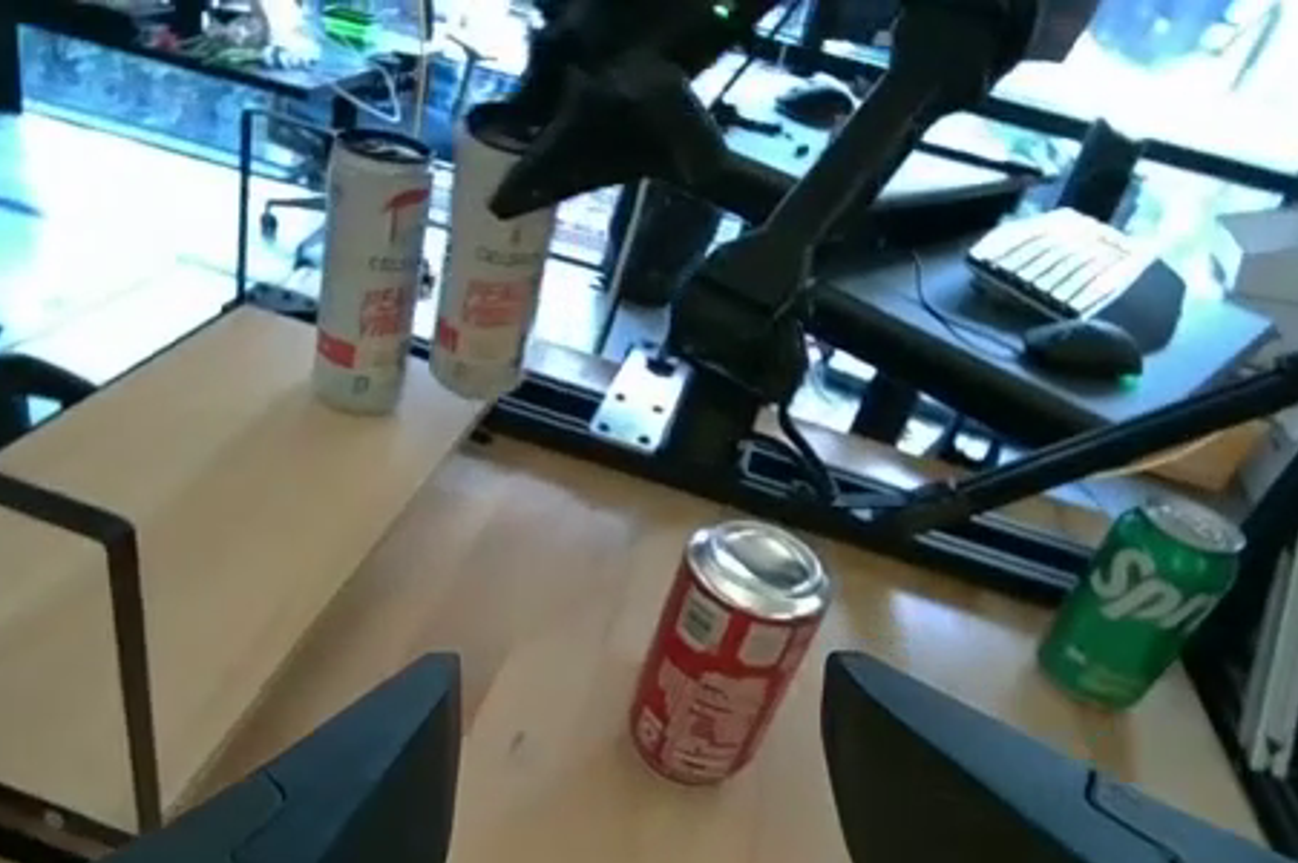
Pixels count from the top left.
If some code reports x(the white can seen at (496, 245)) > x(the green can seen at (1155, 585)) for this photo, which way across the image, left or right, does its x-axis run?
Left.
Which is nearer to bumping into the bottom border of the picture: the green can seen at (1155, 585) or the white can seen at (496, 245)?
The green can.
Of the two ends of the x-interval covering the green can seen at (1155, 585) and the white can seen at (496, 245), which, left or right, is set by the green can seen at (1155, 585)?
Right.
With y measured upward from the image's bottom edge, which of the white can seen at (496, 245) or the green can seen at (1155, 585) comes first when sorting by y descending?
The white can.
